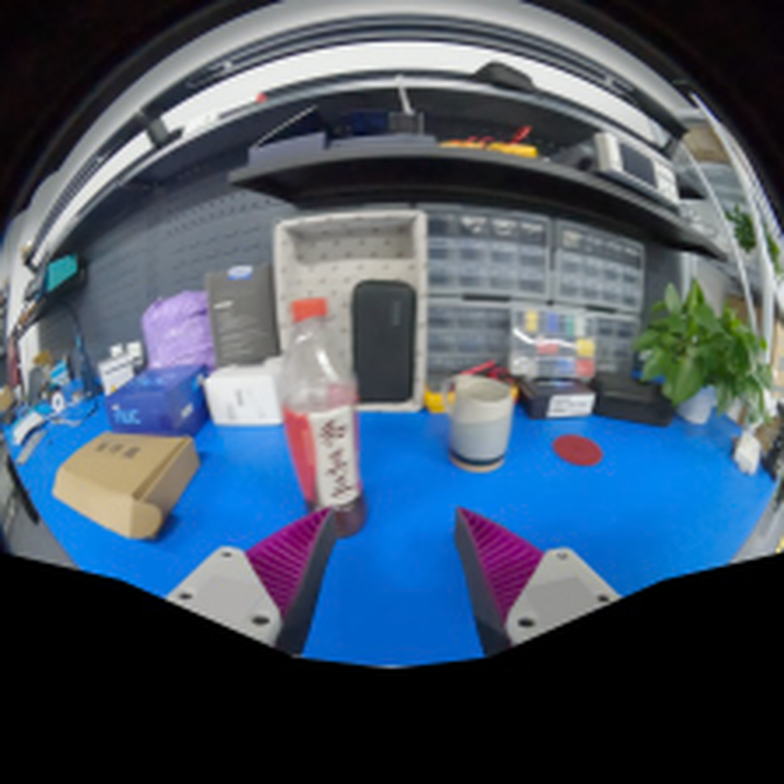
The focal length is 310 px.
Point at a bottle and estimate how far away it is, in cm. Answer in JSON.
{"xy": [320, 397], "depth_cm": 25.9}
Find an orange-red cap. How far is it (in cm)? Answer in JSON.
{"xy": [316, 306], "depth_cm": 25.8}
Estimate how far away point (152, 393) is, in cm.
42.9
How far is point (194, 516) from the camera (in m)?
0.33
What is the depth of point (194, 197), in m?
0.67
